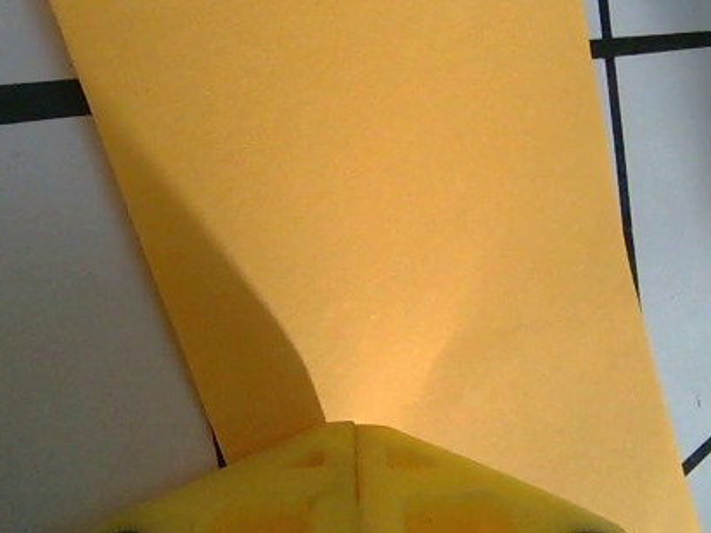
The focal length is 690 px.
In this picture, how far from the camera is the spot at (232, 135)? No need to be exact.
The spot at (232, 135) sits about 8 centimeters away.
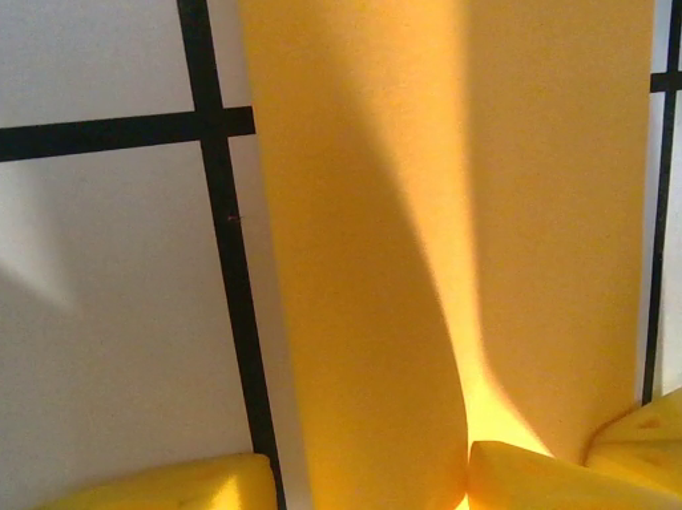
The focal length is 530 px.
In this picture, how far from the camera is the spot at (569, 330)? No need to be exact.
The spot at (569, 330) sits about 11 centimeters away.
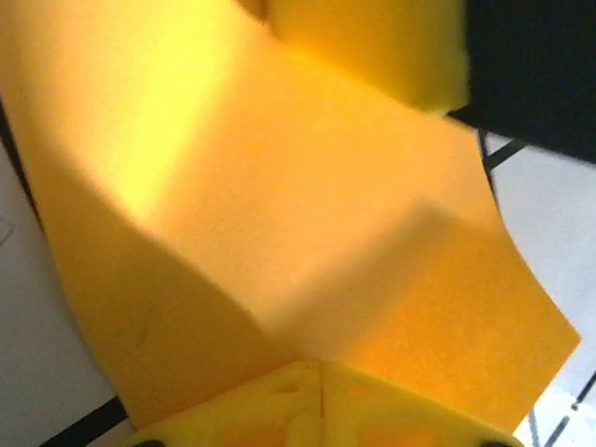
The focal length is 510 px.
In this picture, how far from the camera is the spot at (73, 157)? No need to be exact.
The spot at (73, 157) sits about 7 centimeters away.
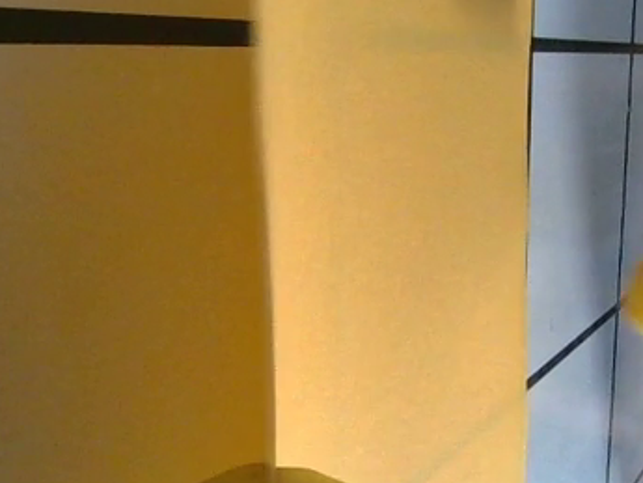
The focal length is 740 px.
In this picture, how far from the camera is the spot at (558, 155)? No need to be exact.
The spot at (558, 155) sits about 23 centimeters away.
